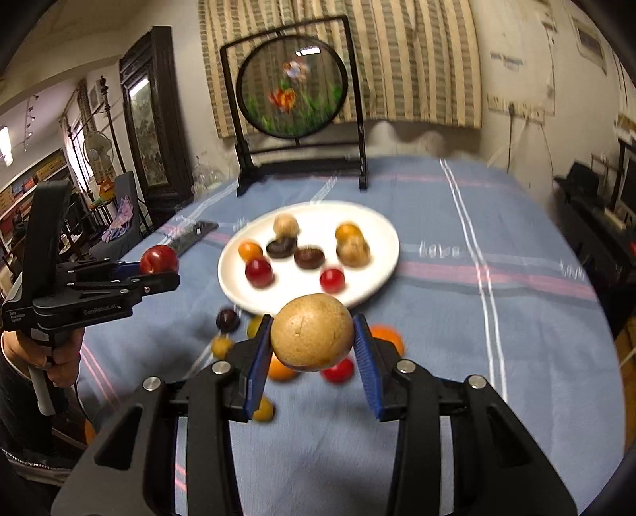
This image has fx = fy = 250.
(1) how far away is pixel (277, 119) from pixel (308, 217)
Use inches.
Solution: Just about 13.3 in.
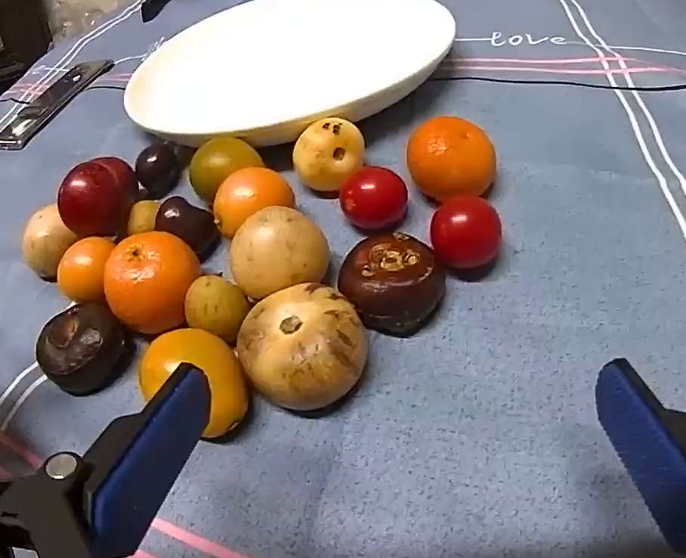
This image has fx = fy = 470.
(2) how far away is pixel (465, 41) from pixel (656, 217)
Use inches.
Solution: Just about 8.9 in.
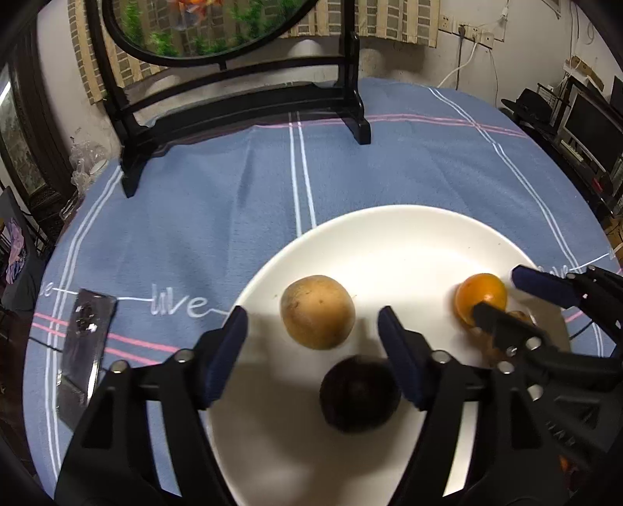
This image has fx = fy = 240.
(3) how far away is pixel (296, 307) from pixel (390, 428)
Use inches.
Solution: Just about 3.8 in.
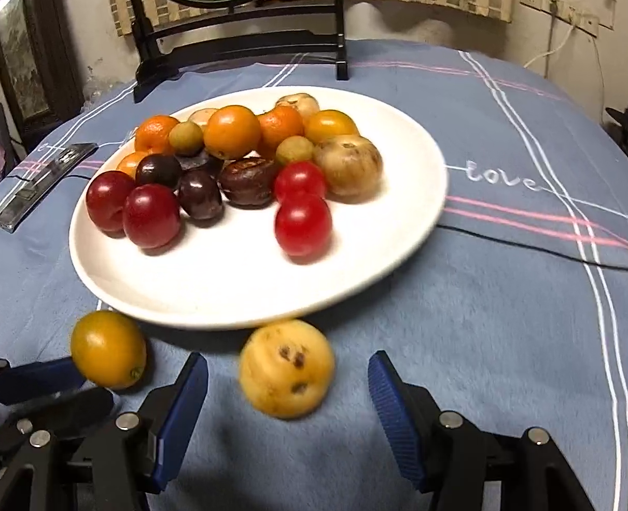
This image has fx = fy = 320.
(4) how far away is pixel (407, 296) from pixel (107, 46)
Use inches.
Solution: Just about 64.9 in.
